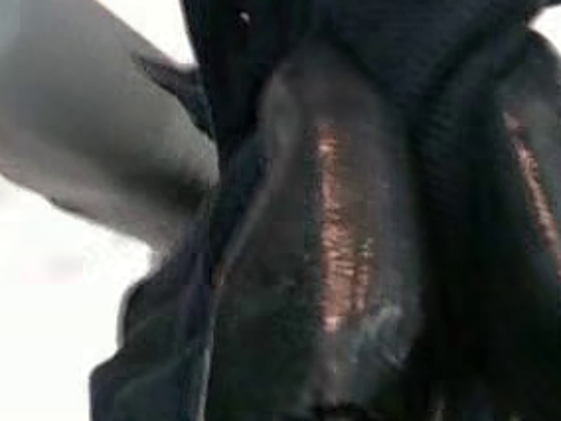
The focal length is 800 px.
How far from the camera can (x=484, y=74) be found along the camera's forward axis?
6.6 cm

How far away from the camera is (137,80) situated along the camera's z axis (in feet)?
1.198

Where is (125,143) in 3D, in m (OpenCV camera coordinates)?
(-0.070, -0.031, 0.369)

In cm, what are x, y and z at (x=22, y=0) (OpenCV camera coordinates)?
(-10.6, -8.6, 32.6)

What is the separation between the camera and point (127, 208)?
1.308ft

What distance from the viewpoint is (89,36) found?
34.7 centimetres

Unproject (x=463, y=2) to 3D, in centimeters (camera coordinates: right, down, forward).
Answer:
(1.6, -1.8, 6.8)

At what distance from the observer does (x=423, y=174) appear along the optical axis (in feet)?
0.214

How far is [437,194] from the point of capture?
6.5cm

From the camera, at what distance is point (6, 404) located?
0.901m

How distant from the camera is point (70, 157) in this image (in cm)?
35.8

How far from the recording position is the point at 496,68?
0.066 meters
